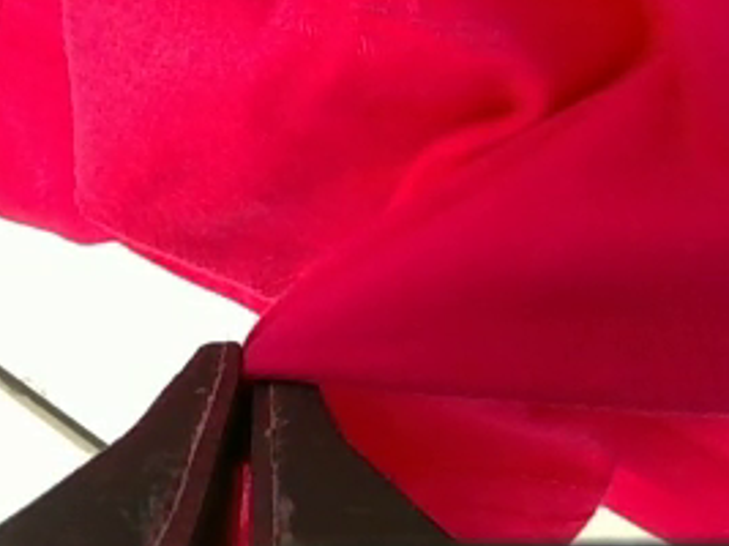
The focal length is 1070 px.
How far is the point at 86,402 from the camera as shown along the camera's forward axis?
42.7 cm

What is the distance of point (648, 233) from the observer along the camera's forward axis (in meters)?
0.140

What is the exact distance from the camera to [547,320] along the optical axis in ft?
0.454

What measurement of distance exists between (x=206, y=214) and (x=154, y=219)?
1.1 cm

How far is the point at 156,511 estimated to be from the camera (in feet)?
0.287

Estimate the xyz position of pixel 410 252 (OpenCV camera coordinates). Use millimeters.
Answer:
(6, -3, 135)

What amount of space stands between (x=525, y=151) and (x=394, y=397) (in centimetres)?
3.7

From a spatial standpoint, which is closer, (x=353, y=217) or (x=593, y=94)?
(x=593, y=94)

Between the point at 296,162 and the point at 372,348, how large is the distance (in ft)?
0.164

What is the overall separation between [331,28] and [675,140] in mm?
53

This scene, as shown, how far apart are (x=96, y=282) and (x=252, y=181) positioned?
0.670ft

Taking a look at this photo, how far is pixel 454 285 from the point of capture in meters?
0.135

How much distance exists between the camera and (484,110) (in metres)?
0.155

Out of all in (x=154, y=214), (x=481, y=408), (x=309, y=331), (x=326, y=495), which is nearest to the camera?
(x=326, y=495)

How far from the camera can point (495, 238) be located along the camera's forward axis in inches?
5.38

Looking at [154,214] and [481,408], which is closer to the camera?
[481,408]

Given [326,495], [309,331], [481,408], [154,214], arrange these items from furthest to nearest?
[154,214], [481,408], [309,331], [326,495]

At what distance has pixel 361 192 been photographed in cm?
17.0

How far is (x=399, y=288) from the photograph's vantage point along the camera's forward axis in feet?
0.437

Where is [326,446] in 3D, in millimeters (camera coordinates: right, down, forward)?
(-4, 17, 105)

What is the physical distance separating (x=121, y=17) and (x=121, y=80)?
0.035ft

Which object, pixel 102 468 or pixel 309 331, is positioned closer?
pixel 102 468

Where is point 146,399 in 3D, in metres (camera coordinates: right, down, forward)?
(-0.080, 0.046, 0.387)
